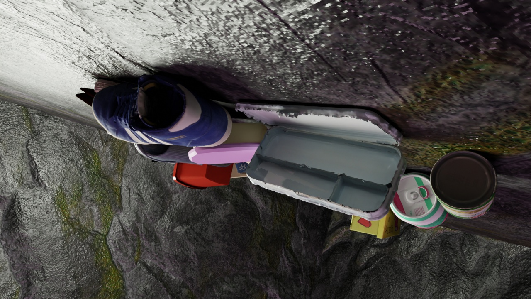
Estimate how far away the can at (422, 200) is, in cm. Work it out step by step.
Edge pixels: (390, 207), (443, 208)
Real span across the line of sight ≈ 9.8 cm
Apparent span = √((443 - 390)² + (208 - 207)²) = 53 px
Focal length ≈ 380 px
Depth = focal length × real span / apparent span = 380 × 9.8 / 53 = 70.3 cm
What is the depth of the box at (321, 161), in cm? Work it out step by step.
Edge pixels: (235, 109), (400, 152)
Real span across the line of sight ≈ 20.9 cm
Apparent span = √((400 - 235)² + (152 - 109)²) = 171 px
Depth = focal length × real span / apparent span = 380 × 20.9 / 171 = 46.4 cm
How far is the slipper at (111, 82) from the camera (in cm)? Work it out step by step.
Edge pixels: (94, 89), (230, 107)
Real span across the line of sight ≈ 22.4 cm
Apparent span = √((230 - 94)² + (107 - 89)²) = 137 px
Depth = focal length × real span / apparent span = 380 × 22.4 / 137 = 62.1 cm
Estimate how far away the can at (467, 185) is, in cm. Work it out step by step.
Edge pixels: (463, 151), (463, 218)
Real span across the line of sight ≈ 8.2 cm
Apparent span = 218 - 151 = 67 px
Depth = focal length × real span / apparent span = 380 × 8.2 / 67 = 46.5 cm
